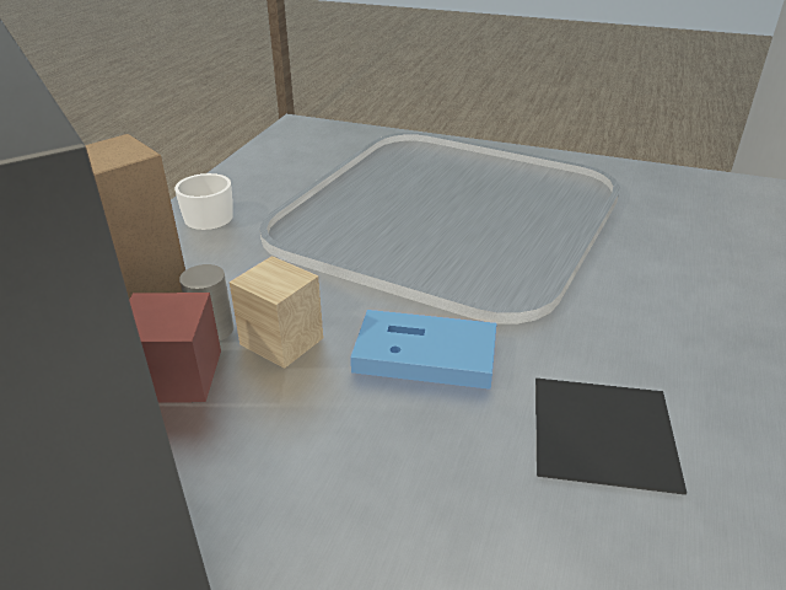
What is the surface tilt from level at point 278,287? 0 deg
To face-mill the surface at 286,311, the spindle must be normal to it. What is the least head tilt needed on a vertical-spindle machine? 90 deg
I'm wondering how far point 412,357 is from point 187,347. 15.6 centimetres
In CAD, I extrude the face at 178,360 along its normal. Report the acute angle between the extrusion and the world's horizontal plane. 0 deg
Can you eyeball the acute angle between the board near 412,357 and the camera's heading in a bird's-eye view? 80 deg
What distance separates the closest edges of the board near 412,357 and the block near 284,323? 3.1 centimetres
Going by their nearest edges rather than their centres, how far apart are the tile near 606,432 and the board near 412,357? 3.1 centimetres
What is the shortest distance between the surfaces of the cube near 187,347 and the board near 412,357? 10.1 centimetres
